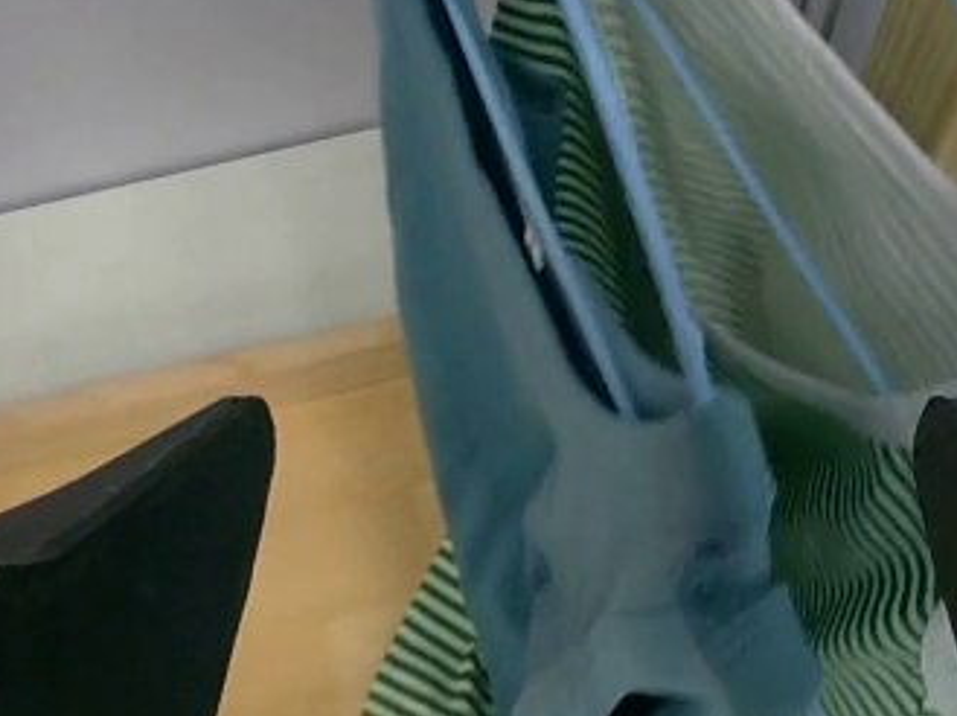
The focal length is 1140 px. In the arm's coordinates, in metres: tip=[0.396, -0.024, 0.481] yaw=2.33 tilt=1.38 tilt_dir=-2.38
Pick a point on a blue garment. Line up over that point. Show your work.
Blue garment: at (638, 627)
Going straight down, the gripper lands at: (583, 675)
Gap right in the picture ≈ 0.011 m
Gap up in the picture ≈ 0.000 m
Picture right, in the arm's axes = (cos(yaw), sin(yaw)) = (cos(2.33), sin(2.33)) = (-0.688, 0.725)
Picture up, in the arm's axes = (-sin(yaw), cos(yaw)) = (-0.725, -0.688)
Move = gap right × picture right + gap up × picture up = 0.011 × (-0.688, 0.725) + 0.000 × (-0.725, -0.688) = (-0.008, 0.008) m
Target = tip + move = (0.396, -0.024) + (-0.008, 0.008) = (0.388, -0.016) m
Length of the move = √((-0.008)² + 0.008²) = 0.011 m
Lined up already (within 0.02 m)? 0.011 < 0.02, so yes
